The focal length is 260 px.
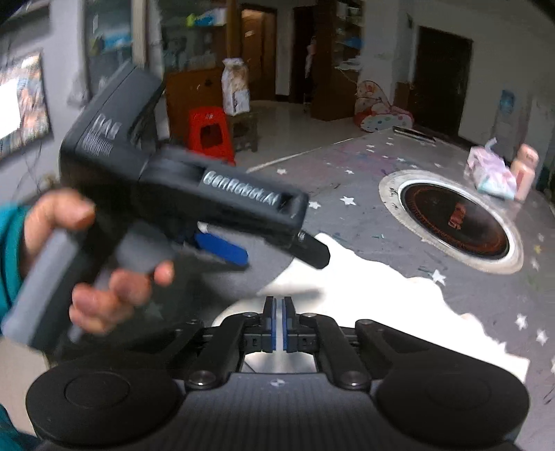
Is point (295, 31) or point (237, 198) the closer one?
point (237, 198)

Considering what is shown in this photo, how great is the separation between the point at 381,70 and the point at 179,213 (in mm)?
4395

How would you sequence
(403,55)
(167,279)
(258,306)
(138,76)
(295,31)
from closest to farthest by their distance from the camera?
1. (138,76)
2. (167,279)
3. (258,306)
4. (403,55)
5. (295,31)

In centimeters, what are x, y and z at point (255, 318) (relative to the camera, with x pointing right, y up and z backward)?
(-0.9, -3.1, -9.9)

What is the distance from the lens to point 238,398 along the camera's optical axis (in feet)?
0.161

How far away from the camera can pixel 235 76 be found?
179.0 centimetres

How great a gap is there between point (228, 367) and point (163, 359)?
0.018 m

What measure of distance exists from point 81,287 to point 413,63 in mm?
5135

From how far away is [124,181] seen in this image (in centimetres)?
10.9

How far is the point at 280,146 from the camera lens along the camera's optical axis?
247.5 cm

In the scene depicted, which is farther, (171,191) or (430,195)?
(430,195)

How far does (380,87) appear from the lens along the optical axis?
3.328 meters

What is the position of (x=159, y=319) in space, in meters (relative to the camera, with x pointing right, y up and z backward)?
(-0.112, -0.076, -0.218)

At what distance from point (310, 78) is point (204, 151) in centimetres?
265.6

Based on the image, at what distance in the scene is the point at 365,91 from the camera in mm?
3469

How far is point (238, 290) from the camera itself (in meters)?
0.251

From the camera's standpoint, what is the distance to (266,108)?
4062 millimetres

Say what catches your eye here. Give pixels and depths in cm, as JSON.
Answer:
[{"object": "cream garment", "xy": [399, 312], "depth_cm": 20.6}, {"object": "red stool", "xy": [210, 134], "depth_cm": 183.0}]
